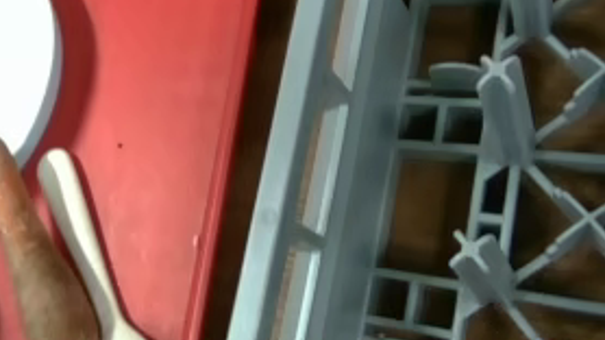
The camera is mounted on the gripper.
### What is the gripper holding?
No gripper can be clearly seen holding anything.

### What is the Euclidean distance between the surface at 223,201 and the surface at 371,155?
~7.9 centimeters

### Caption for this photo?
Grey rack beside a red tray

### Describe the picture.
A grey plastic rack with upright prongs sits beside a red tray holding a pale utensil and part of a white round dish, with a brown hand-like shape at the left edge.

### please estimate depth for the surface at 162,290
~32.5 centimeters

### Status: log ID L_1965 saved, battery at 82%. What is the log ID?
The log ID is L_1965.

